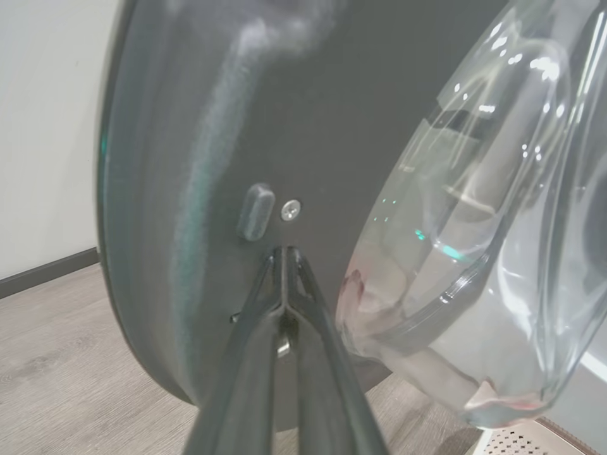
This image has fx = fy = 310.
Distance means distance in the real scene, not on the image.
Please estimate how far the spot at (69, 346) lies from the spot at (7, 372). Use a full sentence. From the spot at (69, 346) to the spot at (7, 372) it is 101 millimetres.
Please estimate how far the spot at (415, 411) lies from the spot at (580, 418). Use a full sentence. From the spot at (415, 411) to the spot at (580, 418) it is 253 millimetres.
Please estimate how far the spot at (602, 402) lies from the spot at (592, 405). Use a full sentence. From the spot at (602, 402) to the spot at (592, 405) it is 17 millimetres.
